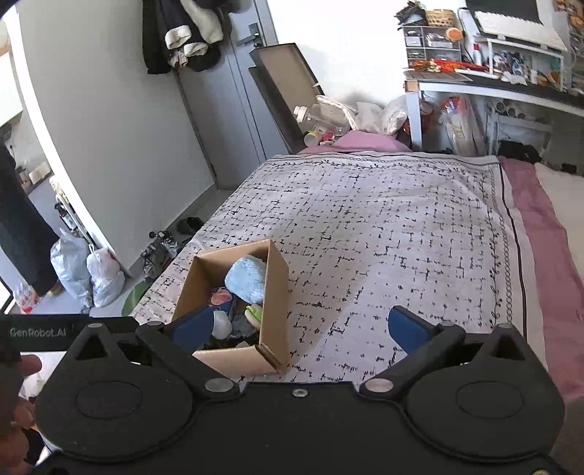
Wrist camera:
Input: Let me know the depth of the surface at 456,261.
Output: ~417 mm
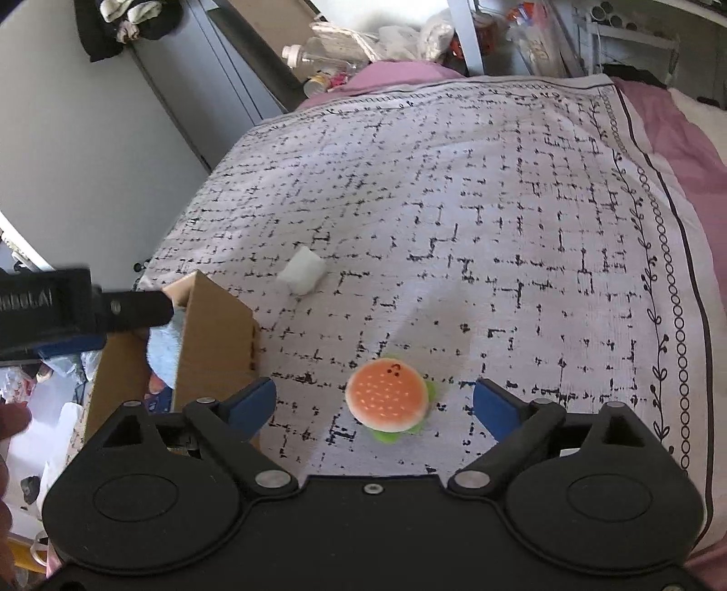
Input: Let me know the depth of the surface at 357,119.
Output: ~517 mm
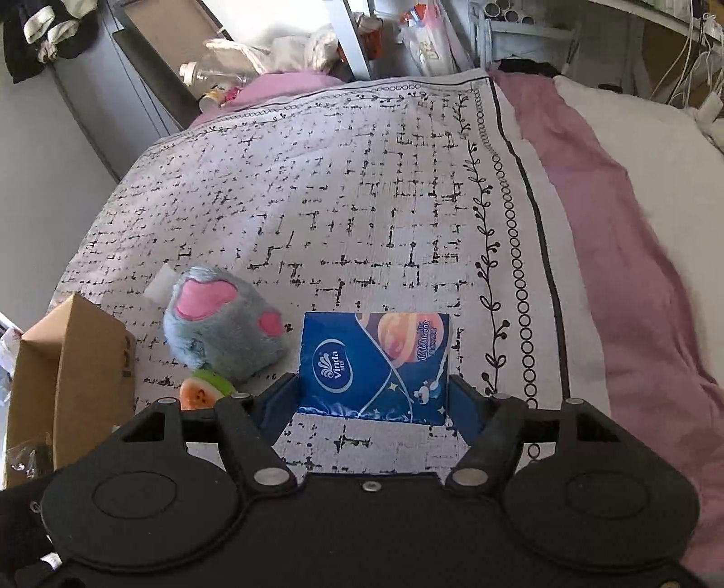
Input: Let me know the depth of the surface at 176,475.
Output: ~50 mm
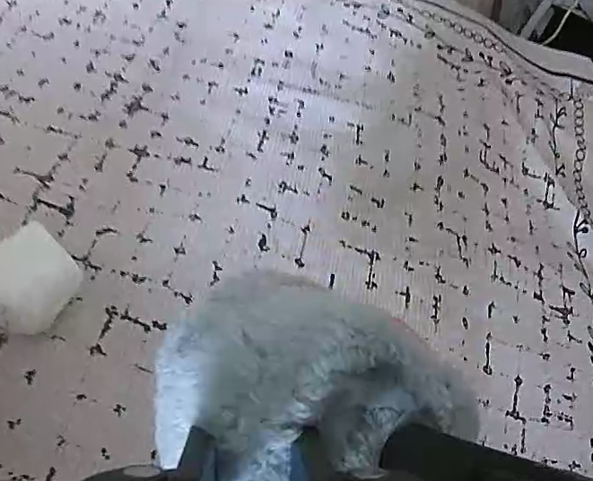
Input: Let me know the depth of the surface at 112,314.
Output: ~291 mm
